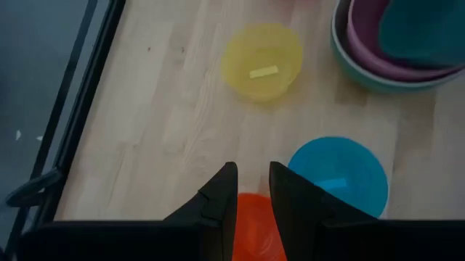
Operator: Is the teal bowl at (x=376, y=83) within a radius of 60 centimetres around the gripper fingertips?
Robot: Yes
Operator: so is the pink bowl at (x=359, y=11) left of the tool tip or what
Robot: No
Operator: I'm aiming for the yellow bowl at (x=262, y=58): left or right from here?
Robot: Right
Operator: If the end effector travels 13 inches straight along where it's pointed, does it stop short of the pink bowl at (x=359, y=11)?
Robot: No
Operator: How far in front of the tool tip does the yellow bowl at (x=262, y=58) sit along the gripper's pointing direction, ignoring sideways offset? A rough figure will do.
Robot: 12 inches
